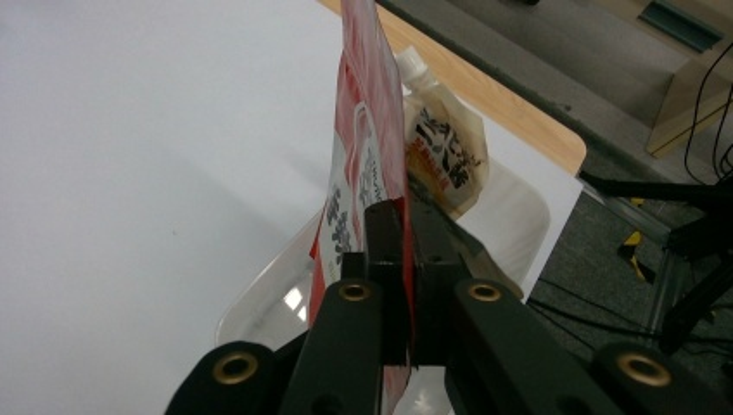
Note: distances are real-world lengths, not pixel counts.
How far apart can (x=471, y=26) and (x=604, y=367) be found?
1.710m

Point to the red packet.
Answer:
(362, 147)

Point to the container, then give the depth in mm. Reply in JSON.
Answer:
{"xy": [267, 300], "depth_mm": 302}

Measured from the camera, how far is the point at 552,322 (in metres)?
1.032

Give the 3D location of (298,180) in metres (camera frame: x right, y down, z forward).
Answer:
(-0.064, -0.025, 0.358)

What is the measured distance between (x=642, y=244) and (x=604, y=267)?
0.184 meters

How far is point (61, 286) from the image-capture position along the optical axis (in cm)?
27.9

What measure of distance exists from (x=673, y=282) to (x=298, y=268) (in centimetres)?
128.7

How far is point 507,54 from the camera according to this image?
4.901ft

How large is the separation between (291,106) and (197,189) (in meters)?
0.131

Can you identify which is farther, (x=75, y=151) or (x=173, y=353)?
(x=75, y=151)

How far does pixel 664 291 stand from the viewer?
1.110 m

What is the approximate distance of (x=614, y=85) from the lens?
1.530 meters

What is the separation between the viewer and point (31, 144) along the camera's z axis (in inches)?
12.83

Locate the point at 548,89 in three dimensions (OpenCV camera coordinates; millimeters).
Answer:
(709, -457, 1446)

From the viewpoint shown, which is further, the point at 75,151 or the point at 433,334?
the point at 75,151

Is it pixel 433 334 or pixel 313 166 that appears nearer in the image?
pixel 433 334

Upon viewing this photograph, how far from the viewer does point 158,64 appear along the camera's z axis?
39.1 centimetres

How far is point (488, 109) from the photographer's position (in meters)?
0.478
